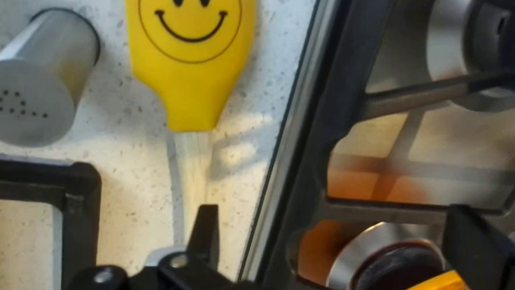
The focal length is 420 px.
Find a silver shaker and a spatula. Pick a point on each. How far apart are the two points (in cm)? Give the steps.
Silver shaker: at (33, 80), depth: about 13.6 cm
Spatula: at (193, 51), depth: about 20.6 cm
Offset in the image plane: about 5.2 cm
Depth offset = 20.6 - 13.6 = 7.0 cm
Straight-line distance = sqrt(offset in the image plane^2 + depth offset^2) = sqrt(5.2^2 + 7.0^2) = 8.7 cm
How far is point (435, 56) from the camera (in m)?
0.255
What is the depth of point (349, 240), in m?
0.339
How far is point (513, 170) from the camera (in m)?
0.323
